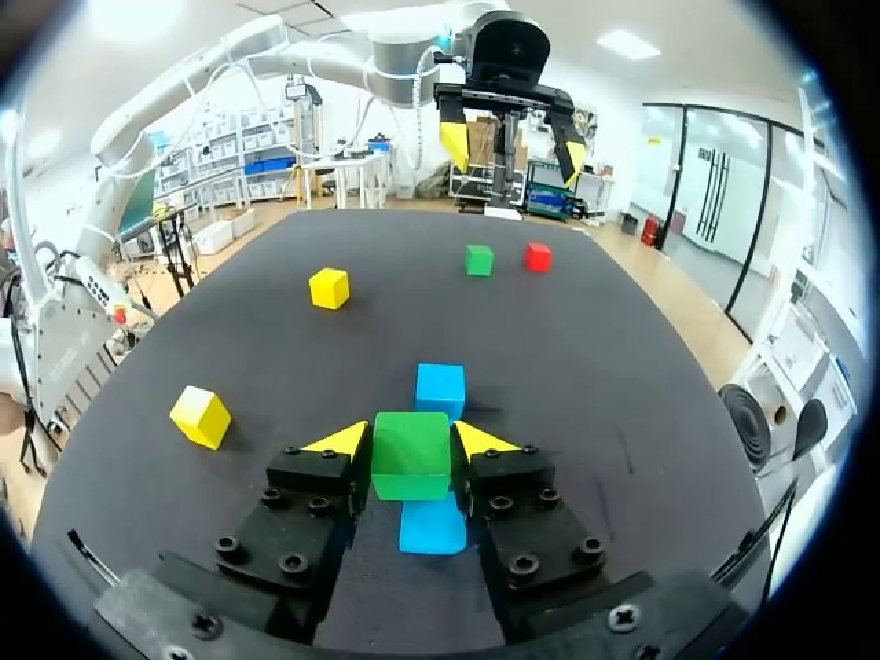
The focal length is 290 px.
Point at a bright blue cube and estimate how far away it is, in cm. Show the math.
Position in the image: (440, 387)
Endpoints: (415, 392), (465, 392)
Size in pixels = 465 - 415 = 50 px
Real size ≈ 3.0 cm
Depth = focal length × real size / size in pixels = 290 × 3.0 / 50 = 17.4 cm
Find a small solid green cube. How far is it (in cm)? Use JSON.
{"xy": [410, 461], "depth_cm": 9.3}
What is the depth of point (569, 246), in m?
0.480
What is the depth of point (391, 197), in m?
3.814
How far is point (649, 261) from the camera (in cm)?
260.5
